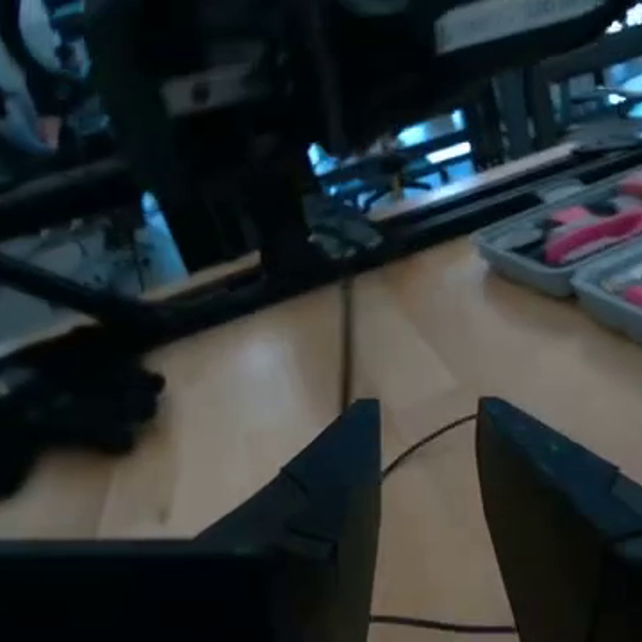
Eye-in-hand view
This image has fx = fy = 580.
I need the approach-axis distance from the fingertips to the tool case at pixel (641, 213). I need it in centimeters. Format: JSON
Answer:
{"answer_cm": 33.1}
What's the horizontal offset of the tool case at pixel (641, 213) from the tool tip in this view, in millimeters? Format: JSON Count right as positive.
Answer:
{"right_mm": 186}
